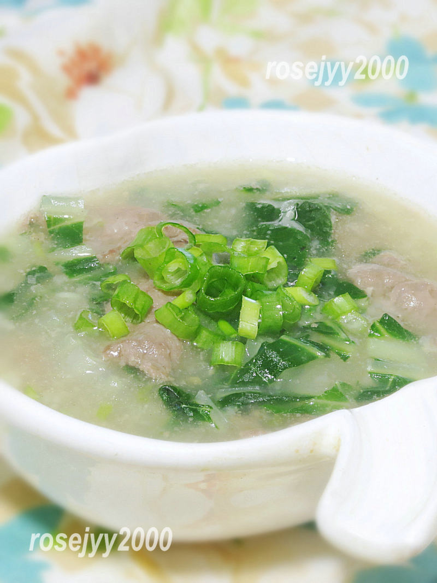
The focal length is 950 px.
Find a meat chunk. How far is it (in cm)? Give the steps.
Location: (123, 228)
Edge pixels: (83, 231), (198, 229)
Span in pixels = √((198 - 83)² + (231 - 229)²) = 115 px
Physical span ≈ 3.9 cm
Distance = focal length · physical span / span in pixels = 950 · 3.9 / 115 = 32.2 cm
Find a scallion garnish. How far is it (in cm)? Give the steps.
Location: (178, 321)
Edge pixels: (157, 309), (197, 331)
Span in pixels = √((197 - 157)² + (331 - 309)²) = 46 px
Physical span ≈ 1.3 cm
Distance = focal length · physical span / span in pixels = 950 · 1.3 / 46 = 26.8 cm
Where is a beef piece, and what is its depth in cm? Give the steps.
Location: (147, 350)
Edge pixels: (106, 347), (181, 353)
Span in pixels = √((181 - 106)² + (353 - 347)²) = 75 px
Physical span ≈ 2.1 cm
Distance = focal length · physical span / span in pixels = 950 · 2.1 / 75 = 26.6 cm
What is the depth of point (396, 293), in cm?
29.4
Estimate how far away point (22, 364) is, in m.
0.269
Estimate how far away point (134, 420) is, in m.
0.254
